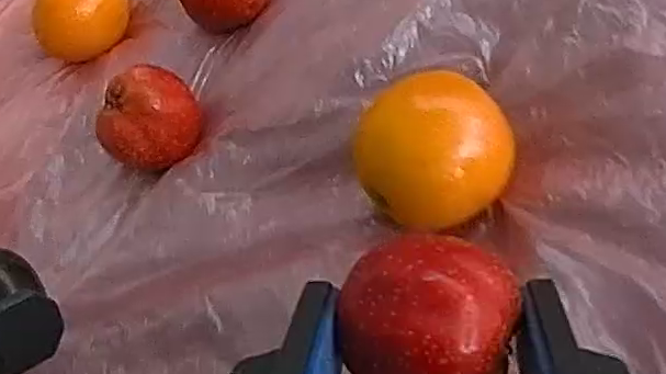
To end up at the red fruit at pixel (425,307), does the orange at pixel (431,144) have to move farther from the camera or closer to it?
Closer

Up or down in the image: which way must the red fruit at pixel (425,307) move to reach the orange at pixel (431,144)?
Up

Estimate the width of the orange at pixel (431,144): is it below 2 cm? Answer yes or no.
No

